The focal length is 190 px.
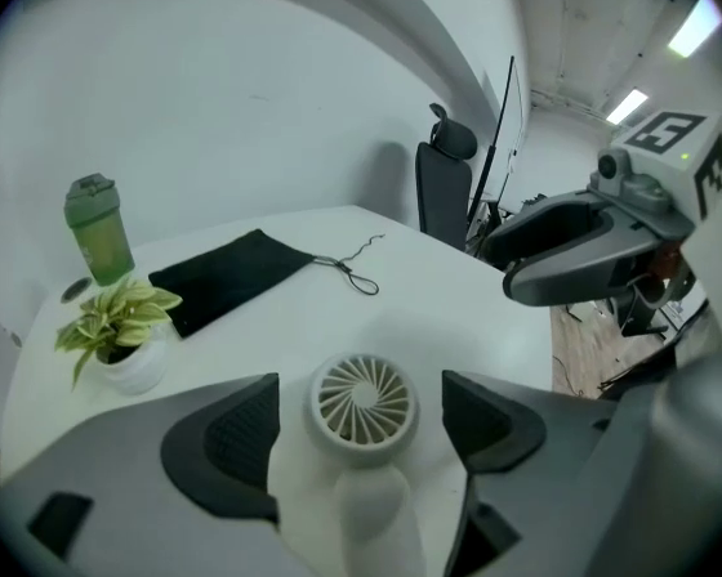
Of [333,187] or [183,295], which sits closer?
[183,295]

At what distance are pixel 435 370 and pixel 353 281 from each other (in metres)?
0.153

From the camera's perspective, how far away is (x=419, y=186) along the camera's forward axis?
56.0 centimetres

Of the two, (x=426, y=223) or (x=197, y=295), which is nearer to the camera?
(x=197, y=295)

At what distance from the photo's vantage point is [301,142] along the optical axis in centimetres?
44.8

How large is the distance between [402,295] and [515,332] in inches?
6.58

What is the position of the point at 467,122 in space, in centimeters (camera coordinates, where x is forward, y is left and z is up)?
(98.1, -73.6, 113.8)

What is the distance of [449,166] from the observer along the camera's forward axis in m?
0.643

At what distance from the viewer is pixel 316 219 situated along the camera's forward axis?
0.455 m

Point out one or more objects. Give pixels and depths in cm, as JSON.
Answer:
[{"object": "fan", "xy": [364, 402], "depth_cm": 9.7}]

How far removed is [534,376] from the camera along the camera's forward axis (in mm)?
167

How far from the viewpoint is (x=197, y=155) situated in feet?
0.961

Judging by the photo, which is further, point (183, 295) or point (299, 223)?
point (299, 223)

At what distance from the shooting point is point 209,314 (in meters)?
0.172

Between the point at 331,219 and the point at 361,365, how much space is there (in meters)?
0.425

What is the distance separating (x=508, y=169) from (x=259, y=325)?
228.8cm

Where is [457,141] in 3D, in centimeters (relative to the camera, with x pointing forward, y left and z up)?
(59.2, -37.2, 56.9)

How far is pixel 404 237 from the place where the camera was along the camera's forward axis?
0.443 meters
